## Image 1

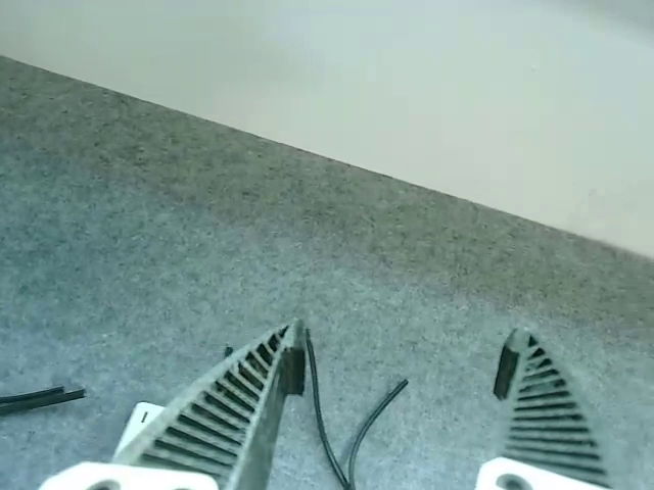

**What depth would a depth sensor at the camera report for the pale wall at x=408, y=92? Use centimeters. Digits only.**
36.0

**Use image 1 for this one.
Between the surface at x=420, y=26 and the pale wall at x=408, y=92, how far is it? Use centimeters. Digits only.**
5.5

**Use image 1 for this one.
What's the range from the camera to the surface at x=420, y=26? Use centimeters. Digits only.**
31.3

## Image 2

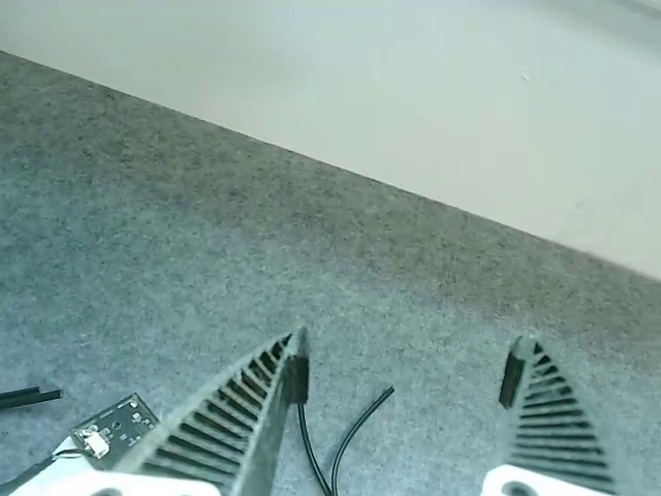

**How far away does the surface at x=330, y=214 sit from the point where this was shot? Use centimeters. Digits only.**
40.9

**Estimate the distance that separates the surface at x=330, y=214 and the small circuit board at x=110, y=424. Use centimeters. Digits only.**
22.6

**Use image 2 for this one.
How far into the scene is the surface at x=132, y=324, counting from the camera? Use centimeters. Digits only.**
33.7

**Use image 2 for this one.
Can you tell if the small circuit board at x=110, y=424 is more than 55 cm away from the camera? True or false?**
False

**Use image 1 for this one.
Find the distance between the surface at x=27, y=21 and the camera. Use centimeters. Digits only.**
39.8

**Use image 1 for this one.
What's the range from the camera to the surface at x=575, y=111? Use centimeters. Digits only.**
33.7

